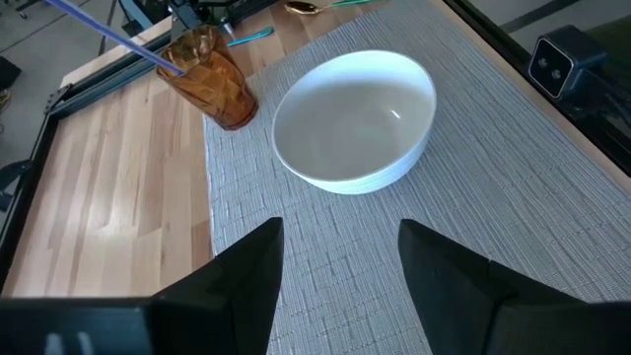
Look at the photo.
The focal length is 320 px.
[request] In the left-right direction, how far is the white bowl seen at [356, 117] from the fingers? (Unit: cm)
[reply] right: 3.4 centimetres
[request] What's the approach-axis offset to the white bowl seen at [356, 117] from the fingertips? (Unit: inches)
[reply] 11.1 inches
